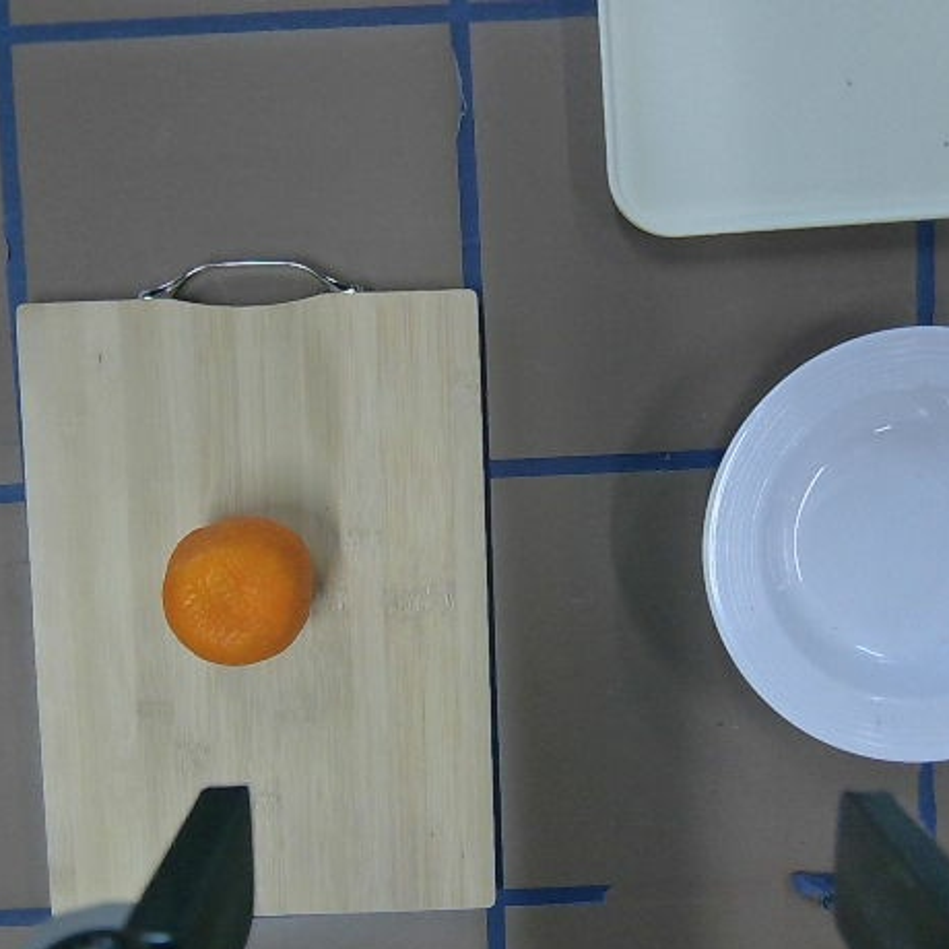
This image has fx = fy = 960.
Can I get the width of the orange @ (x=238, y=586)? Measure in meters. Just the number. 0.070
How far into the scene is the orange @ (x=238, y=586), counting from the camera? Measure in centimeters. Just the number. 45.0
